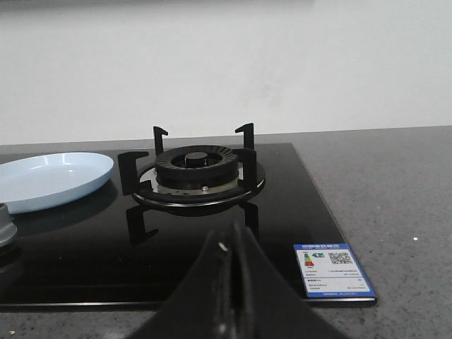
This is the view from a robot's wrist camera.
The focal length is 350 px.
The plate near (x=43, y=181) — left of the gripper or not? Yep
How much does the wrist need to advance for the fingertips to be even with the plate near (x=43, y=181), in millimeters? Approximately 343 millimeters
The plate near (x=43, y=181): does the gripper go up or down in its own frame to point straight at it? Down
